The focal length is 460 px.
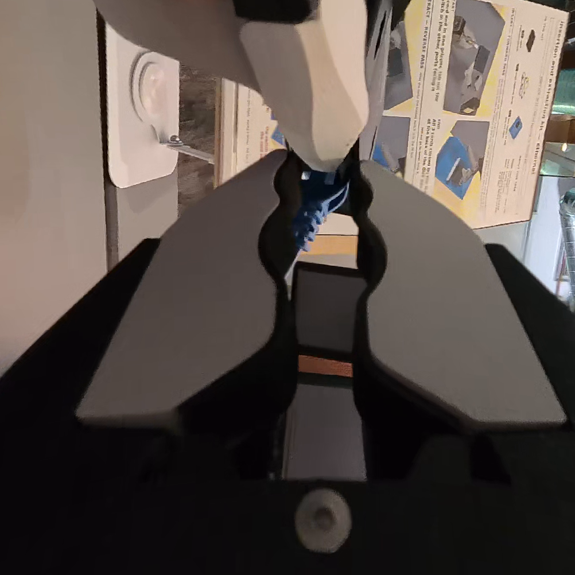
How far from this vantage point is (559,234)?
382.9 centimetres

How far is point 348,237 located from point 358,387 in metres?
0.47

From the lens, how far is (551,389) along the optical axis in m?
0.07

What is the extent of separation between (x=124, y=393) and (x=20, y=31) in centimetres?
40.4

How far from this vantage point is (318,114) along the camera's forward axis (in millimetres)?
91

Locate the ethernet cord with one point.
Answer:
[321, 212]

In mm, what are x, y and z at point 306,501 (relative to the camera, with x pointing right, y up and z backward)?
(3, -22, -56)

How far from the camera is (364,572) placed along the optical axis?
0.166 ft

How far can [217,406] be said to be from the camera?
0.07 meters

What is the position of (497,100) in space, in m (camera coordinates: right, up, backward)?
(0.261, 0.231, -0.515)

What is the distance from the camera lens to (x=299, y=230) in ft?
0.43

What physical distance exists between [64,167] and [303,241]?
387 millimetres

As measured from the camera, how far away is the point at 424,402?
0.222 ft

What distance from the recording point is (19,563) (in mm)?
54
